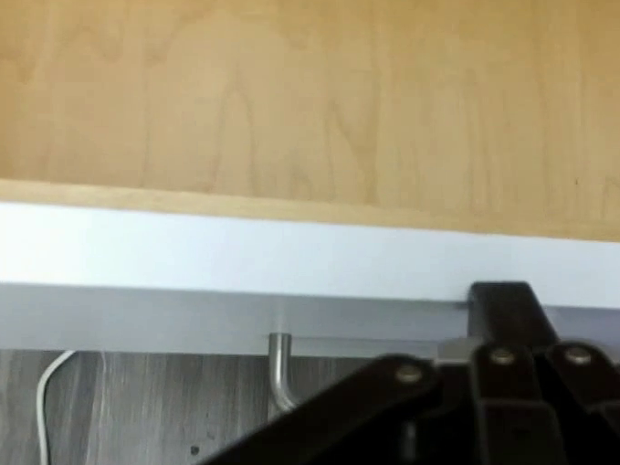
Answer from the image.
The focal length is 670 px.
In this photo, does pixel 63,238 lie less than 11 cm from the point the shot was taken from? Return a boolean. false
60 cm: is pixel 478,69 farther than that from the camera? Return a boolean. false
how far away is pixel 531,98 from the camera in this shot About 30.2 cm from the camera.
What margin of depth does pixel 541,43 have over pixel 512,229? by 13.7 cm
